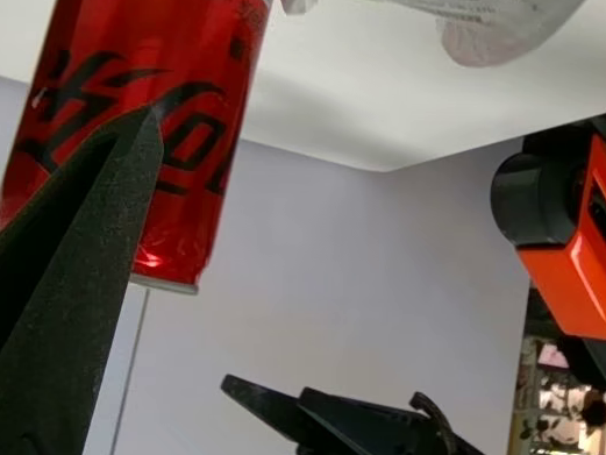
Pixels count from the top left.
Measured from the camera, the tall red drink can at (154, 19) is 18.9 cm away.
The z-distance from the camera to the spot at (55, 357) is 8.7 cm.
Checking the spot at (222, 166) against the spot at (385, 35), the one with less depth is the spot at (222, 166).
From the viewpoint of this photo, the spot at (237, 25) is 20.1 cm away.
